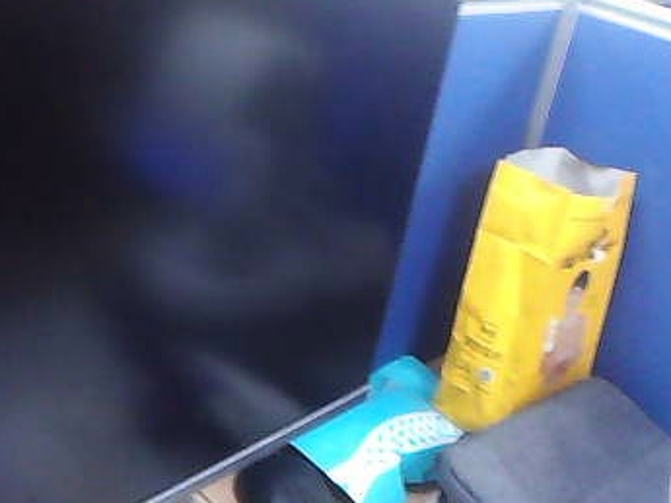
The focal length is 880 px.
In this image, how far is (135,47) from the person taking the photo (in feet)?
1.275

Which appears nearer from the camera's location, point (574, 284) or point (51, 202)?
point (51, 202)

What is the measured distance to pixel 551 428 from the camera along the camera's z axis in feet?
2.741

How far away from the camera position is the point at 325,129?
0.508 metres

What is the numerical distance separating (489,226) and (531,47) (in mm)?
190

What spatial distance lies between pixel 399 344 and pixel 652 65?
384 mm

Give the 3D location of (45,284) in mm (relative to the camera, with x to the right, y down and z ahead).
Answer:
(-134, 15, 412)

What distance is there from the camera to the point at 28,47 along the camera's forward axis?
0.353m

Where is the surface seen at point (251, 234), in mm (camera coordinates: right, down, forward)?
(-48, -10, 504)

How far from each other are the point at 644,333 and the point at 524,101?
0.267m

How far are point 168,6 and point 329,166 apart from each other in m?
0.163

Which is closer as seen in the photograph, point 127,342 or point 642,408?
point 127,342

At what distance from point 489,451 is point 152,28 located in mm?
526

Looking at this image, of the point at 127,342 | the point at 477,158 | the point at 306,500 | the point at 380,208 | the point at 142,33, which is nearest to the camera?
the point at 142,33

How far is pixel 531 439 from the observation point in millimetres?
811

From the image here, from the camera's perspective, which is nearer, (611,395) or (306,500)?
(306,500)

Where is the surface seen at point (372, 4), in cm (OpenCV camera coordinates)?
(2.0, -13.6, 48.9)

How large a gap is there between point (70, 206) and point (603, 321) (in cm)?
66.6

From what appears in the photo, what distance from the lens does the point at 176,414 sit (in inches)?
20.82

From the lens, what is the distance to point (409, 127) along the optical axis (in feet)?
1.869

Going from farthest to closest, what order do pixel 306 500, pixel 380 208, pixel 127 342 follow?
pixel 306 500 → pixel 380 208 → pixel 127 342

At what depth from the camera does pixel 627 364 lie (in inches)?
35.88

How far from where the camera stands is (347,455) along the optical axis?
805 mm
